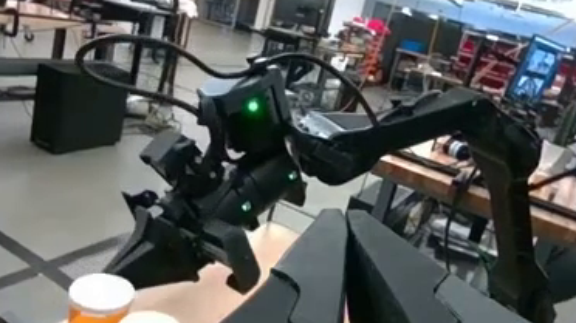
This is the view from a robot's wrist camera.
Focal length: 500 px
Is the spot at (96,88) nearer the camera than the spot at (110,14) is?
yes
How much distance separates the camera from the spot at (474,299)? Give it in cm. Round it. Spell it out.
seven centimetres
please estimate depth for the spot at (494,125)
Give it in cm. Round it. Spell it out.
fifty-two centimetres
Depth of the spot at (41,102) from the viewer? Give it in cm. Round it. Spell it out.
three hundred thirty-three centimetres
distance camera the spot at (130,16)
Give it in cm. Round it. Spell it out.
four hundred fifteen centimetres
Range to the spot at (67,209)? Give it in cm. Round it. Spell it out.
two hundred seventy-two centimetres
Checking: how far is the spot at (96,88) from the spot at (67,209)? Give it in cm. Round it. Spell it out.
one hundred seven centimetres
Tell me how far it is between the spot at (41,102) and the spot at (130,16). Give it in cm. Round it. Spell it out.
one hundred twenty centimetres
